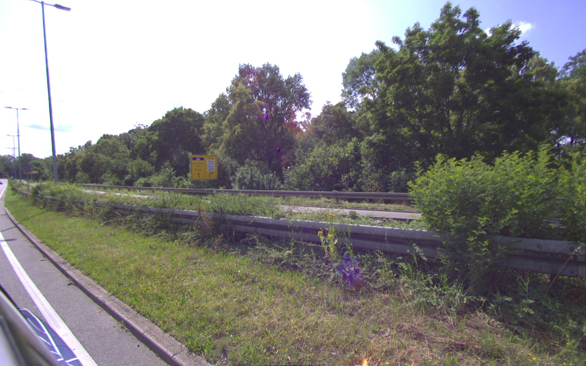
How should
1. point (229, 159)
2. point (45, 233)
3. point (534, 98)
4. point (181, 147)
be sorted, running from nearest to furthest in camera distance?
1. point (45, 233)
2. point (534, 98)
3. point (229, 159)
4. point (181, 147)

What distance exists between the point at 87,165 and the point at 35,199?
2301 inches

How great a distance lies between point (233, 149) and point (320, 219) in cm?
3079

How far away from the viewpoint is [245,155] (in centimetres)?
3488

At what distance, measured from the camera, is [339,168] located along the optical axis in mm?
21887

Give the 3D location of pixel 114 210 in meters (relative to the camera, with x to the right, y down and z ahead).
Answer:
(-5.36, 0.84, 9.37)

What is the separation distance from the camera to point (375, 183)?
19160 millimetres

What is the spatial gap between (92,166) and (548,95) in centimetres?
7949

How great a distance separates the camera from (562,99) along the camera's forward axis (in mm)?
12970

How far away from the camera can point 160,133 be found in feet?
225

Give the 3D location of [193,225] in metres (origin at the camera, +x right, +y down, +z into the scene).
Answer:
(-1.82, 0.81, 5.84)

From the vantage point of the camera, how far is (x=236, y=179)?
1097 inches

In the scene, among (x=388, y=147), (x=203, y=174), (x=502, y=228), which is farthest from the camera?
(x=203, y=174)

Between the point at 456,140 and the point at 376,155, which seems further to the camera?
the point at 376,155

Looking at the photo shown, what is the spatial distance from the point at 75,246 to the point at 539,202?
780cm

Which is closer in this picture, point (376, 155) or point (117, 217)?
point (117, 217)

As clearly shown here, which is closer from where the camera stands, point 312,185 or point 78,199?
point 78,199

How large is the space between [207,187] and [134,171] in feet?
98.7

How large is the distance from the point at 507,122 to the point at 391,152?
600cm

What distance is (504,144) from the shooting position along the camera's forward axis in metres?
14.8

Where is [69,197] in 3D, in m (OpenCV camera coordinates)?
(-9.21, 0.64, 12.80)

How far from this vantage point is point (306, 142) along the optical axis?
49382 millimetres

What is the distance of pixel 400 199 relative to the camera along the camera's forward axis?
14.4 metres
